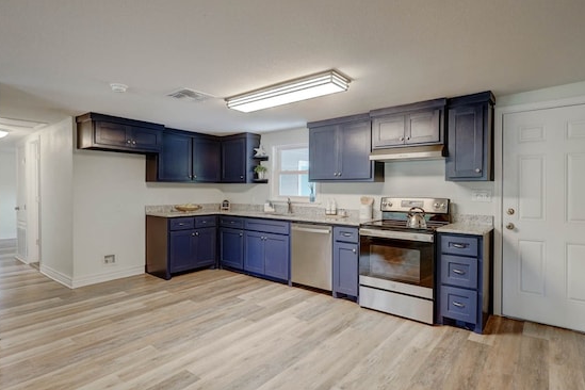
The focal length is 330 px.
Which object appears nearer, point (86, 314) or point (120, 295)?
point (86, 314)

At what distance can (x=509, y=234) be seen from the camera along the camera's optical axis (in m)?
3.42

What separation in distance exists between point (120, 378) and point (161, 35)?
7.50ft

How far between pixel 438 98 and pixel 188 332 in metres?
3.32

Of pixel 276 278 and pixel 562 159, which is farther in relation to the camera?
pixel 276 278

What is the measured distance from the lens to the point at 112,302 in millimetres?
3731

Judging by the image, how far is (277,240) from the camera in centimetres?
453

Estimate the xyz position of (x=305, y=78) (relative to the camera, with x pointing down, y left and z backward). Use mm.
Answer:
(-968, -103, -2758)

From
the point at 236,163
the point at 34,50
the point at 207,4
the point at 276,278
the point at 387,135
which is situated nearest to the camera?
the point at 207,4

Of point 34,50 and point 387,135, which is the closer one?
point 34,50

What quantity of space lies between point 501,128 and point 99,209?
4.99 meters

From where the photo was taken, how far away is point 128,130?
14.4 feet

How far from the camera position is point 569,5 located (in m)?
1.75

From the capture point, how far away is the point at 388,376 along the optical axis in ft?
7.74

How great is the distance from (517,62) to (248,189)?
425 centimetres

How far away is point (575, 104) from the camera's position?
307 cm

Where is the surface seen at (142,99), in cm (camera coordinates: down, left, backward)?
(-100, 158, -344)

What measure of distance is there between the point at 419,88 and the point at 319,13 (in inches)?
66.6

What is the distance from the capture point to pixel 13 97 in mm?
3278

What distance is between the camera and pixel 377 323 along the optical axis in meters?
3.28

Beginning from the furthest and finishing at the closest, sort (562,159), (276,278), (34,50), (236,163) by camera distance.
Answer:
(236,163), (276,278), (562,159), (34,50)

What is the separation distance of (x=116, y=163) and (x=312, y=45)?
375 cm

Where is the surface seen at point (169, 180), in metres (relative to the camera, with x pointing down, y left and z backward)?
(-0.22, 1.88, -5.05)
